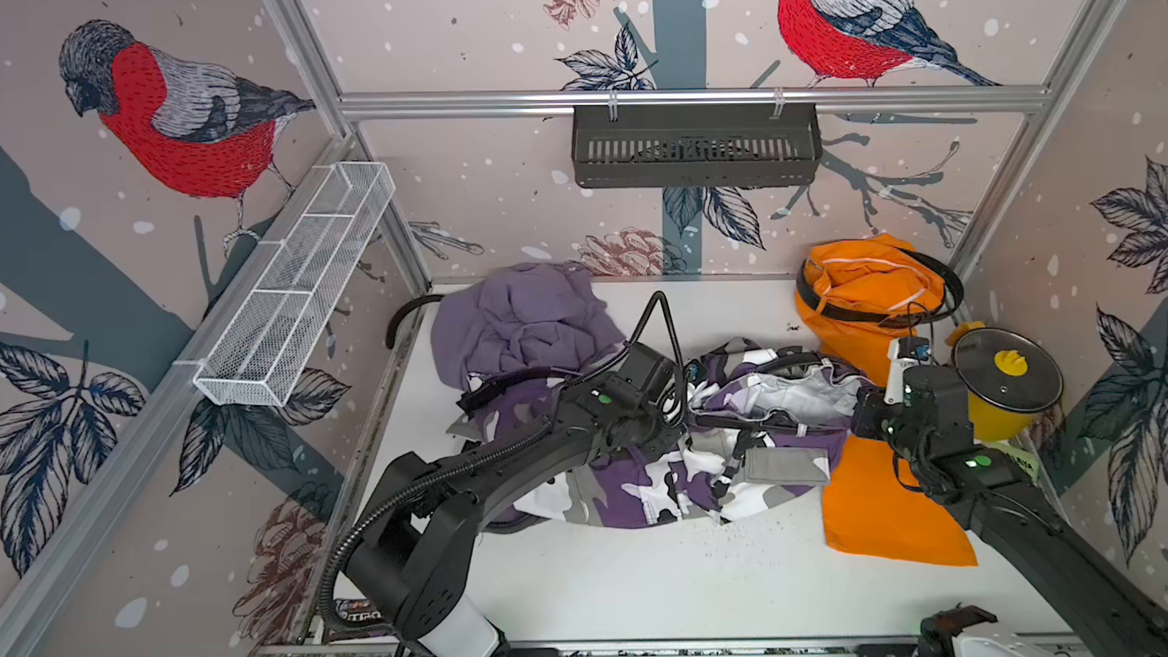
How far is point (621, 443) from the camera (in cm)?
65.6
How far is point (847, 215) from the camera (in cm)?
116.8
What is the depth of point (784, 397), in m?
0.971
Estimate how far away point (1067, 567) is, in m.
0.481
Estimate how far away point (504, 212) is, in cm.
115.3
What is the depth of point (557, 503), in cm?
86.5
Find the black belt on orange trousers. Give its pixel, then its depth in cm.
(928, 315), 112.8 cm
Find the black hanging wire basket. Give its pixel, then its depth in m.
(614, 146), 0.958 m
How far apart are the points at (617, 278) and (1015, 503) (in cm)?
90.7
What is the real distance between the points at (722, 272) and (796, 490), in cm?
56.4
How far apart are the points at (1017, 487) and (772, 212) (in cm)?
73.9
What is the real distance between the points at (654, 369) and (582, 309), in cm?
45.7
